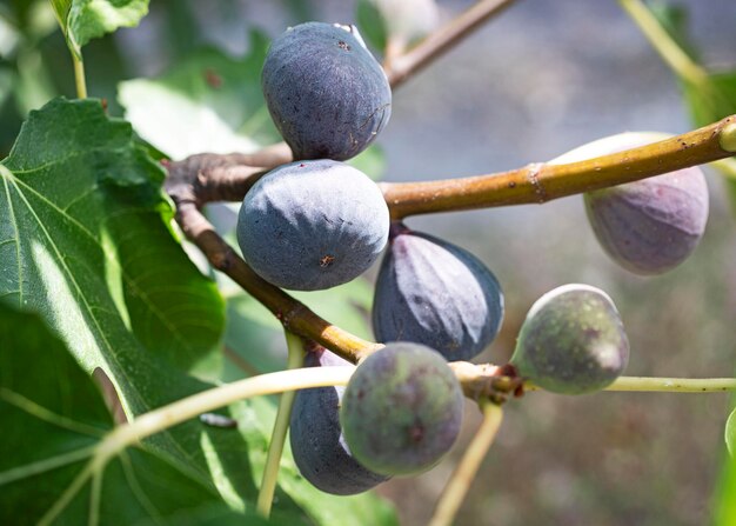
- nearest pick (the thin twig near [268, 291], the spot at [571, 375]): spot at [571, 375]
- the ripe fig near [313, 225] depth value (millimeters): 392
- the thin twig near [268, 291] ↔ the ripe fig near [313, 225] distance (millimeters): 36
- less depth (the spot at [507, 384] vs the spot at [132, 278]): spot at [507, 384]
- the spot at [132, 278]–the spot at [507, 384] distance (millimeters): 154
